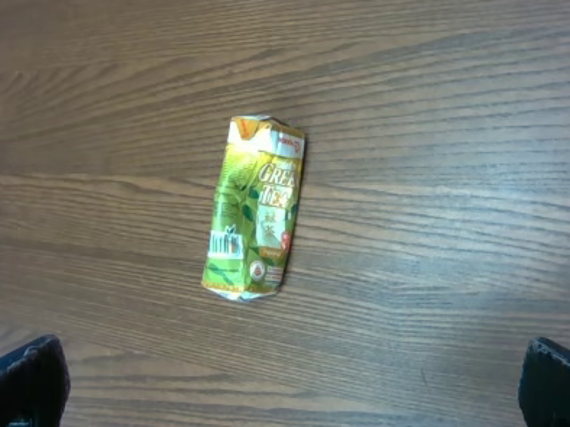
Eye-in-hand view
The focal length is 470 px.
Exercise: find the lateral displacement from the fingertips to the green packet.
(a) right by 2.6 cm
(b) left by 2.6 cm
(b)
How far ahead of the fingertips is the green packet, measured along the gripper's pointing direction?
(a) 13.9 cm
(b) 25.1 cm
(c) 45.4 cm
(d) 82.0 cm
(b)
